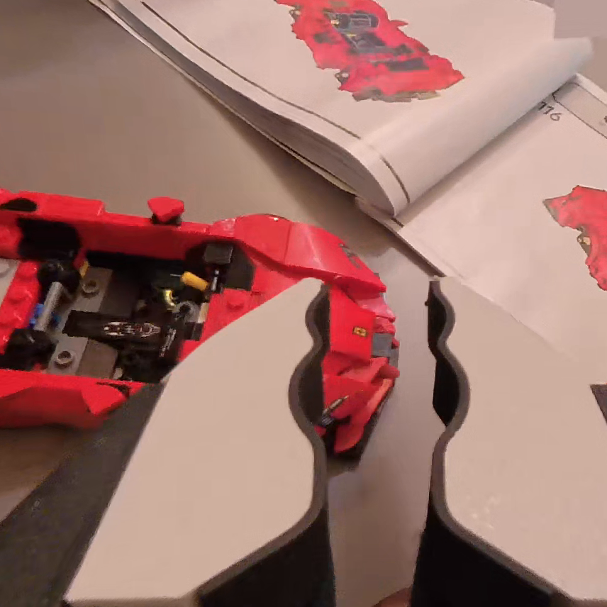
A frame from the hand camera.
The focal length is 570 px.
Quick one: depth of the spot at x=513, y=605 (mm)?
63 mm.
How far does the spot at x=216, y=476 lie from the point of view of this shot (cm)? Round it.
8 cm.
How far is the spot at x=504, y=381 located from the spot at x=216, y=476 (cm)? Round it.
5 cm.
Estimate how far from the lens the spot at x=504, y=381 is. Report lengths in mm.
90 mm.
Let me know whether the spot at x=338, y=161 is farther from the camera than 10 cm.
Yes.
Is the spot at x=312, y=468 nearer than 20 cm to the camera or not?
Yes.
